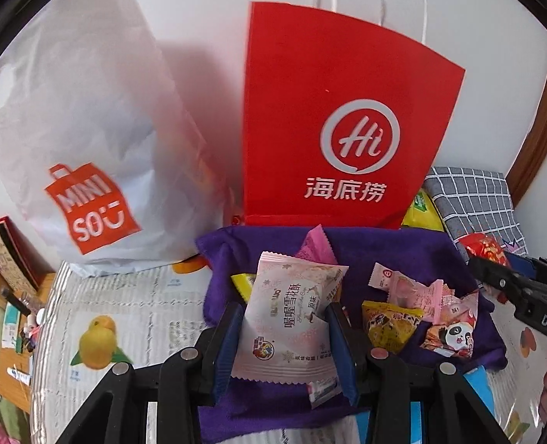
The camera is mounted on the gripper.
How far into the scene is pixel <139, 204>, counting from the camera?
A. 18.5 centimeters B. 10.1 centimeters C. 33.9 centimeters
A
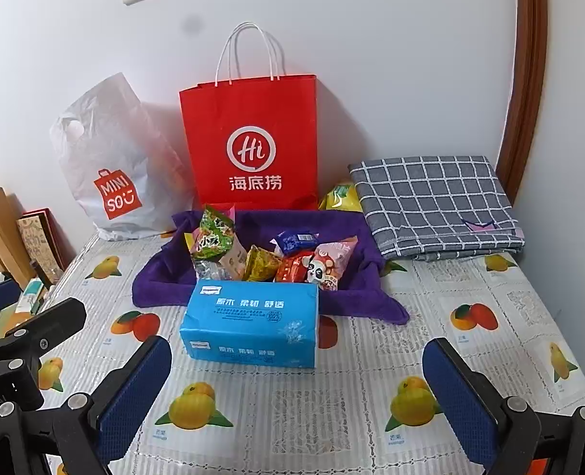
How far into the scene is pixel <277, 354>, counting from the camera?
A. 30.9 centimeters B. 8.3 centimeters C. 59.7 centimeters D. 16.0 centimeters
A
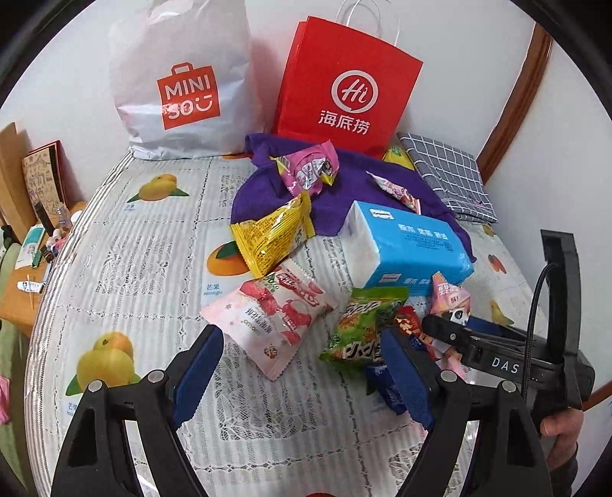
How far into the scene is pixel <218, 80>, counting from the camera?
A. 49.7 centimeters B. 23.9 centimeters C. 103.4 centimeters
B
